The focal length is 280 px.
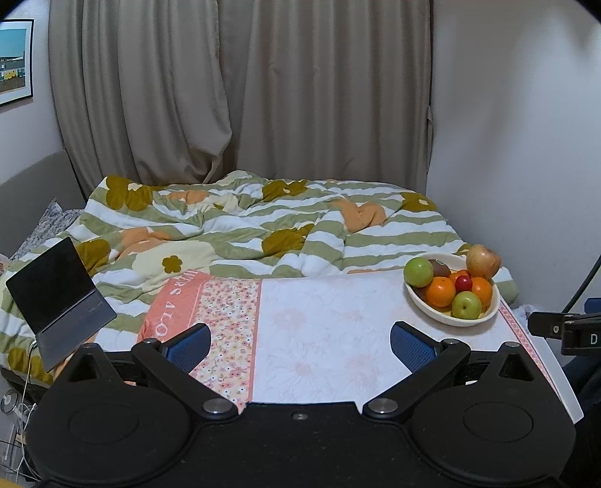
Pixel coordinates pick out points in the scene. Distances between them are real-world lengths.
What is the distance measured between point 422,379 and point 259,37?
1497 mm

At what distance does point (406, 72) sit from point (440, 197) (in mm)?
720

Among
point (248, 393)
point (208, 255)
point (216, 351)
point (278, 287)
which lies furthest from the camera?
point (208, 255)

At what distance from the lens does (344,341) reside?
406mm

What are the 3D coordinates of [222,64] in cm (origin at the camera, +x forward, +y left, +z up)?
(111.9, 39.0, 99.5)

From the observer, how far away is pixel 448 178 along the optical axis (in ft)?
4.039

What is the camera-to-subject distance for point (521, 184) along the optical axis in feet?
2.465

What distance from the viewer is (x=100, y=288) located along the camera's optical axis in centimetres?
75.6

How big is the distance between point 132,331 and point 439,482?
762mm

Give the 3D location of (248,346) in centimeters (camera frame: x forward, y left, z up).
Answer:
(39.7, 7.6, -12.4)

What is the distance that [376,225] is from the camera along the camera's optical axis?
1.065 meters

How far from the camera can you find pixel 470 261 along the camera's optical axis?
0.458m

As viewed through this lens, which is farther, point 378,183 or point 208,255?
point 378,183

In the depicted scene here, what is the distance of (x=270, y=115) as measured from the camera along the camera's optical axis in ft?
4.405

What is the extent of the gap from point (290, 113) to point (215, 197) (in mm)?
606

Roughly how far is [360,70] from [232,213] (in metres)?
0.991

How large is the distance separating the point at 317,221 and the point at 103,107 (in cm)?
133.2

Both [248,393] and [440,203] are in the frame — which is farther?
[440,203]

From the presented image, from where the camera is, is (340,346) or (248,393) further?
(340,346)

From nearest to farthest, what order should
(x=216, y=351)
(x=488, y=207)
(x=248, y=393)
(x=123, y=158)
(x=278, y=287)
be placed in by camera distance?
(x=248, y=393)
(x=216, y=351)
(x=278, y=287)
(x=488, y=207)
(x=123, y=158)

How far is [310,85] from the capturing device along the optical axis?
1.252 metres

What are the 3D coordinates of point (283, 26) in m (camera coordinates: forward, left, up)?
(1.025, 0.082, 1.168)

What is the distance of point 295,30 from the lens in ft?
3.354
